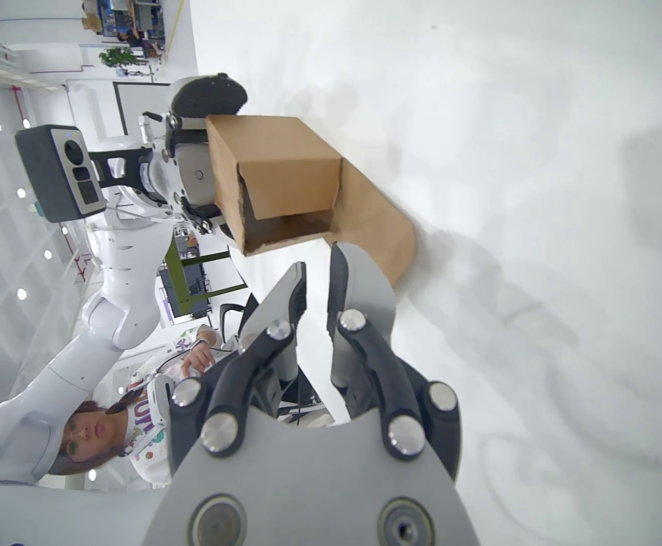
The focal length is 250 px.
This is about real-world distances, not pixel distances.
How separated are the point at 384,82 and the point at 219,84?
0.403ft

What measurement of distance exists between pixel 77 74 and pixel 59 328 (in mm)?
4854

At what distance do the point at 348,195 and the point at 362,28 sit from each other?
102mm

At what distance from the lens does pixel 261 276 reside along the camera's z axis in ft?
1.583

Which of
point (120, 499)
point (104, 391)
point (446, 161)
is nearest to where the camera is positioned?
point (446, 161)

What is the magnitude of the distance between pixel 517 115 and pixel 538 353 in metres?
0.102

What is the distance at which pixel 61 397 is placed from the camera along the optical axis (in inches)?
14.97

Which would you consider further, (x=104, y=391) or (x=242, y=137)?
(x=104, y=391)

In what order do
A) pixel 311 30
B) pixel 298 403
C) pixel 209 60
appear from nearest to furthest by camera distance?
pixel 311 30 < pixel 209 60 < pixel 298 403

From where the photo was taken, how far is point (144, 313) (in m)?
0.440

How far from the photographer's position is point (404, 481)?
0.048 metres

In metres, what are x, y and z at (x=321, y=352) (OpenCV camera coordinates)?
(-0.003, 0.128, 0.330)

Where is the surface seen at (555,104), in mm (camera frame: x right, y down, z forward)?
(83, -54, 79)

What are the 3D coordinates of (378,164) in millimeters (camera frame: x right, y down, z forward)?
(36, -61, 161)

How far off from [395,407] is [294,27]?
0.276m

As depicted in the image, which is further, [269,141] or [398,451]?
[269,141]

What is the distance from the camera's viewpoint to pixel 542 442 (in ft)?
0.353

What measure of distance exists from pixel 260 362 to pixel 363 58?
7.01 inches

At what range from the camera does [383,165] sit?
15.7 cm

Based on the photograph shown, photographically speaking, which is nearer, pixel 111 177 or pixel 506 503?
pixel 506 503

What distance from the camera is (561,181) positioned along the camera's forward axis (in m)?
0.084

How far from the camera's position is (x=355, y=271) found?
0.324 ft

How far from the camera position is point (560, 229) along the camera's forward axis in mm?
87
